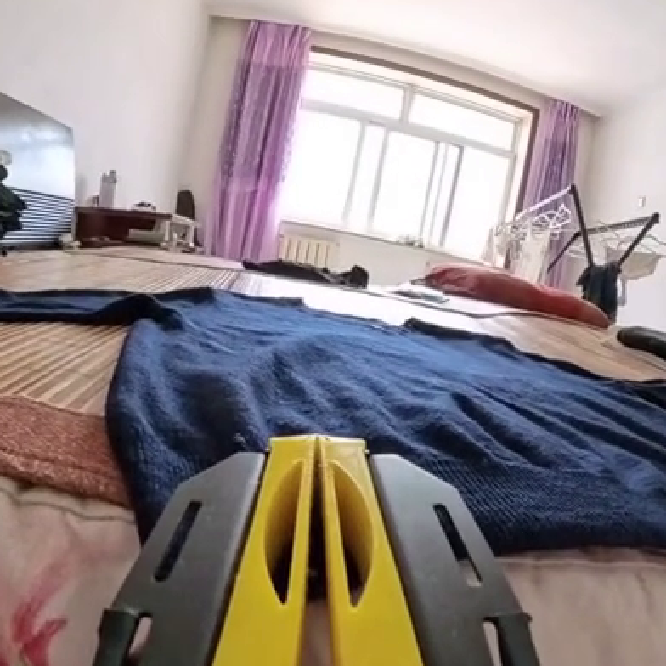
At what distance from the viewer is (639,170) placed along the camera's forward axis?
418.6cm

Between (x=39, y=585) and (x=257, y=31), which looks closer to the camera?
(x=39, y=585)

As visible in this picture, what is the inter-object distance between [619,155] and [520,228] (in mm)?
1549

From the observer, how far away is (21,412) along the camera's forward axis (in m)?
0.227

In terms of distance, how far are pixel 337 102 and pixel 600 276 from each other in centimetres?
329.6

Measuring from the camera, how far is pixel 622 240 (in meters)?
3.676

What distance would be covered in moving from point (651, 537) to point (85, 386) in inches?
14.43

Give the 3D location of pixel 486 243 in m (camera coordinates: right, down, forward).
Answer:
(1.701, -1.031, 5.229)

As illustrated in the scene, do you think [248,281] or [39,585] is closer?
[39,585]

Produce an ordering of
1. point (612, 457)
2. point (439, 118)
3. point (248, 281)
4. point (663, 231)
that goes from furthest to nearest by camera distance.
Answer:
point (439, 118) > point (663, 231) > point (248, 281) > point (612, 457)

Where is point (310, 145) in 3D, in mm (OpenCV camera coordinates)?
(-226, -2055, 5102)

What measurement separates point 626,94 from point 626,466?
5.502m

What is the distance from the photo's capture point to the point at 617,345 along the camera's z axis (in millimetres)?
1154

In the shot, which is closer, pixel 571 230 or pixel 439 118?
pixel 571 230

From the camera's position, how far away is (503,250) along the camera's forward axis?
4.762 metres

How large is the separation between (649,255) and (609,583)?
4.059 metres

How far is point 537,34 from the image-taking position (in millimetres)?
3897

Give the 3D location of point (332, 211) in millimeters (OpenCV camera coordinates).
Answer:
(2, -1332, 5218)

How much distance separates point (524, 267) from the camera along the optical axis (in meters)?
4.247

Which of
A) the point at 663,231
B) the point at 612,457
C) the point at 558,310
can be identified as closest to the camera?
the point at 612,457

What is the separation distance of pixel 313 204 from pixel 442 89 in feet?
6.544

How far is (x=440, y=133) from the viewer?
5.215 m

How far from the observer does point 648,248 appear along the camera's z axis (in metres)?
3.477
